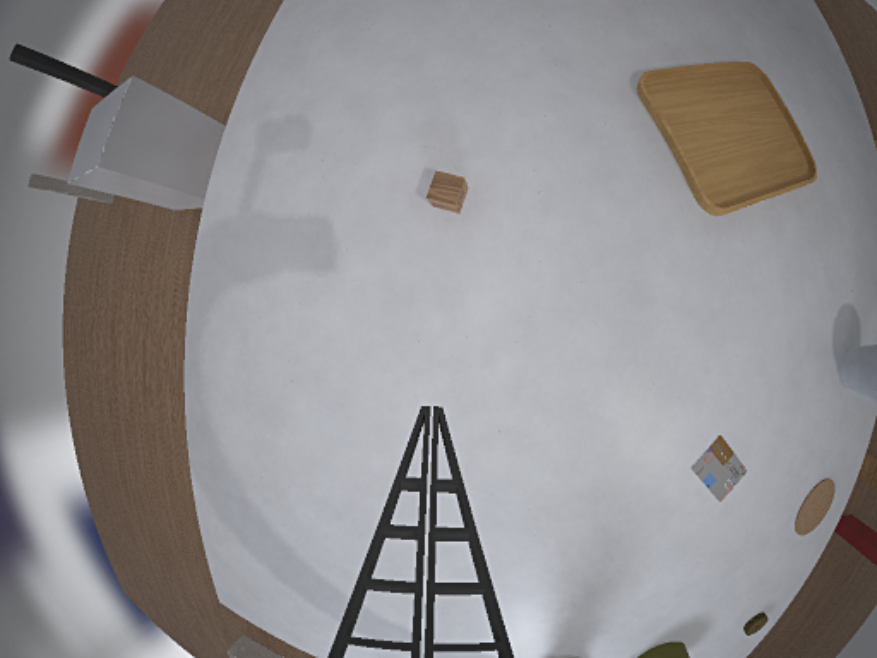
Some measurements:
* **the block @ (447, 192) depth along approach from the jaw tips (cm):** 26.0
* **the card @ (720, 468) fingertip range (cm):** 41.3
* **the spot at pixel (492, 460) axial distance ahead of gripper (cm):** 13.5
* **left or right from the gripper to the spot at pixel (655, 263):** right
